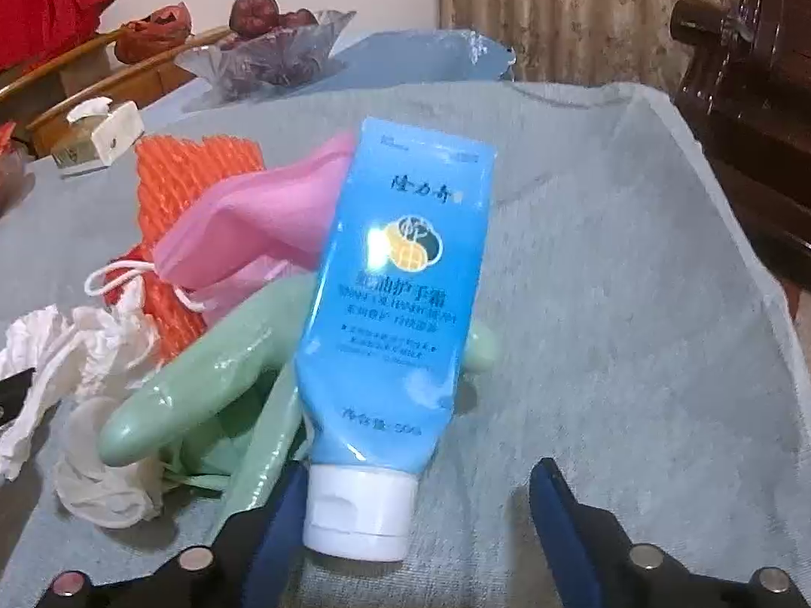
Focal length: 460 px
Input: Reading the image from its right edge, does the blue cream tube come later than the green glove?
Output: no
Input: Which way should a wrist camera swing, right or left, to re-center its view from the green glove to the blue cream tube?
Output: right
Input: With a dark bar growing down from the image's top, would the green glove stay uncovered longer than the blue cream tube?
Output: yes
